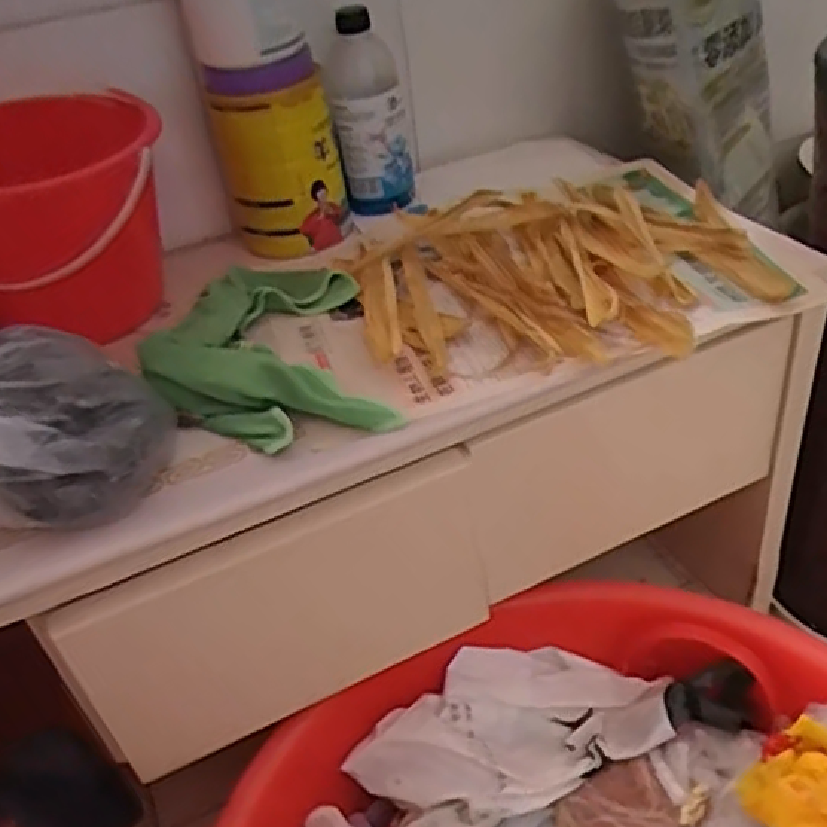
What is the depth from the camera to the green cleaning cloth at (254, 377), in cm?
59.7
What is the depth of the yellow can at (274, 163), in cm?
73.3
